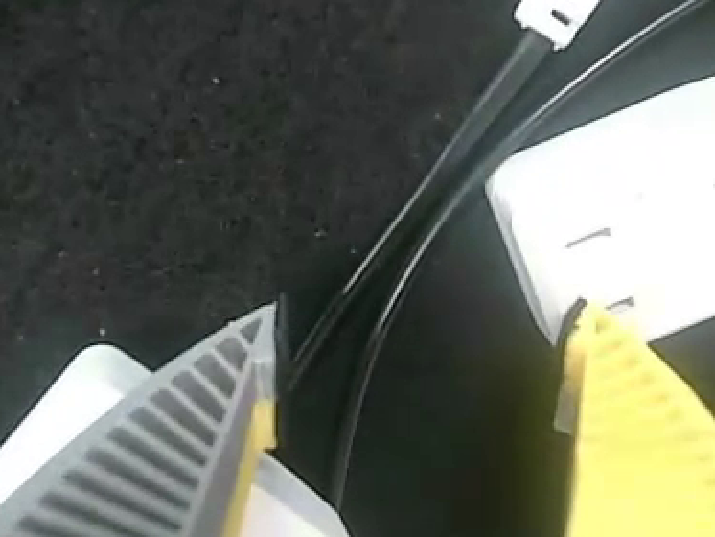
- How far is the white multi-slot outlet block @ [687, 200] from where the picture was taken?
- Roughly 0.114 meters from the viewpoint.
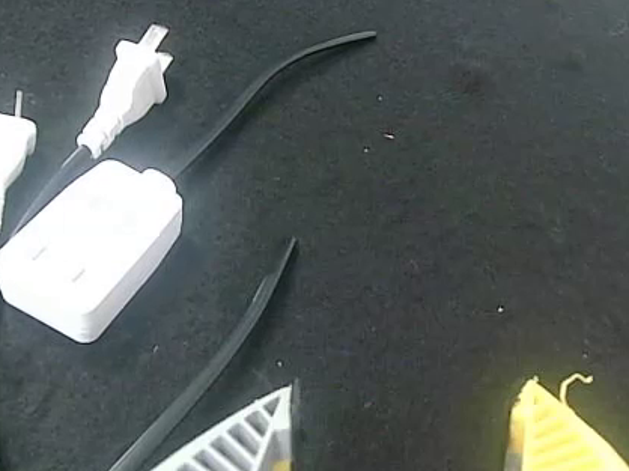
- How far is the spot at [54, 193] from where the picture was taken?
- Roughly 0.216 meters from the viewpoint.
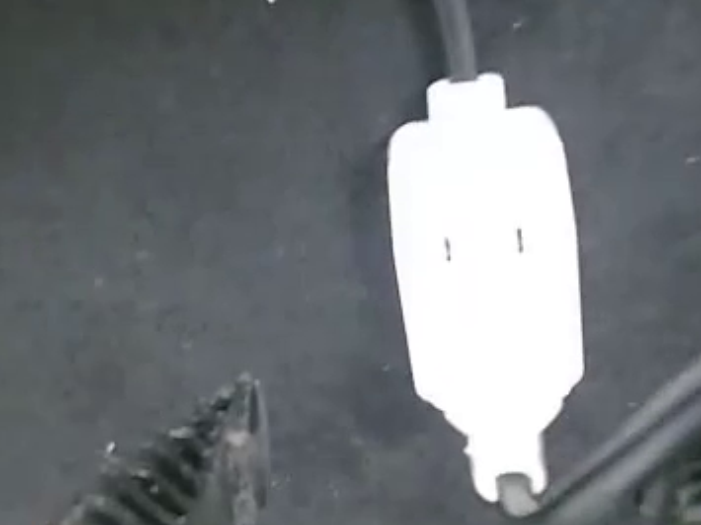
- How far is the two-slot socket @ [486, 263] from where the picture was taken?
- Roughly 0.150 meters from the viewpoint.
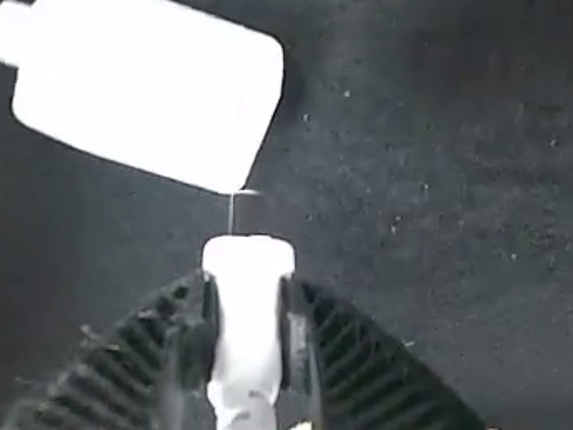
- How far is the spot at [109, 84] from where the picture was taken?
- Roughly 0.144 meters from the viewpoint.
